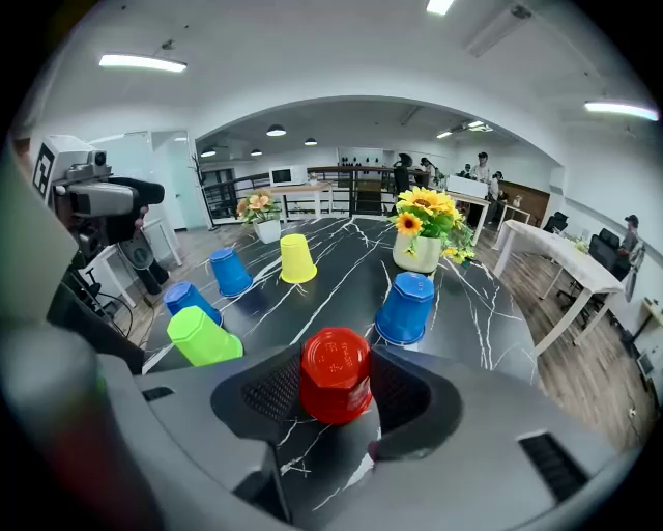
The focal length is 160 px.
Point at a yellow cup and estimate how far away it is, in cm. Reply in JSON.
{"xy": [297, 268], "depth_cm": 28.9}
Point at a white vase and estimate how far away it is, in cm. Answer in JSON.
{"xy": [429, 248], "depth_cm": 28.6}
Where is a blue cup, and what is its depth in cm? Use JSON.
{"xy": [401, 315], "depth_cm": 17.2}
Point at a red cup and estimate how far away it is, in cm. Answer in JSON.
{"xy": [335, 393], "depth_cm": 9.6}
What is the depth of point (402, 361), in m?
0.077
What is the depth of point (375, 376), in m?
0.098
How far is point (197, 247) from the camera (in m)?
2.266
